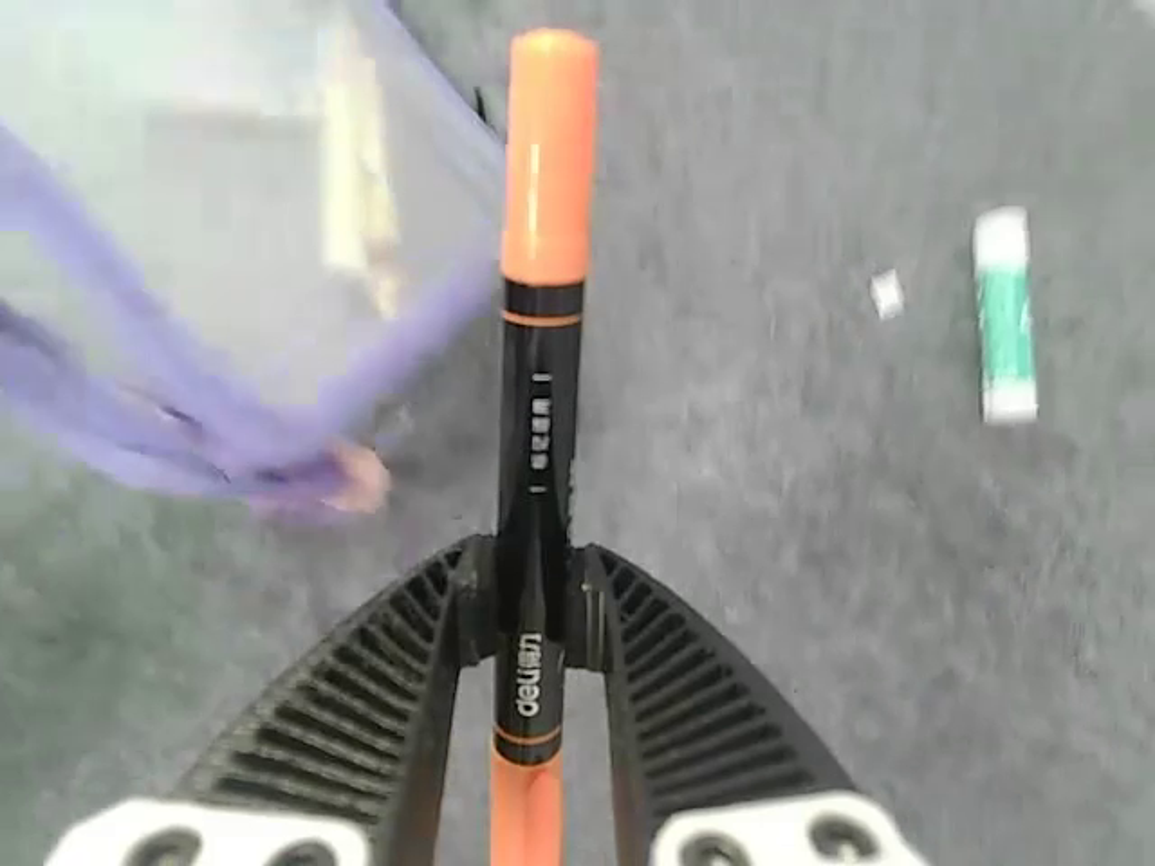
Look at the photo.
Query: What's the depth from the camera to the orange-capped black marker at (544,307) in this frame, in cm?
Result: About 11.7 cm from the camera.
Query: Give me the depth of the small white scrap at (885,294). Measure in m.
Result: About 0.343 m.
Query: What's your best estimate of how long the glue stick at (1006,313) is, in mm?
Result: I'd put the glue stick at (1006,313) at 93 mm.
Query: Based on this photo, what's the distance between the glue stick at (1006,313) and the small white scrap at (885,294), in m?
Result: Roughly 0.046 m in a straight line.
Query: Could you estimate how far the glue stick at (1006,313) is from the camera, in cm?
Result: Roughly 32.8 cm from the viewpoint.
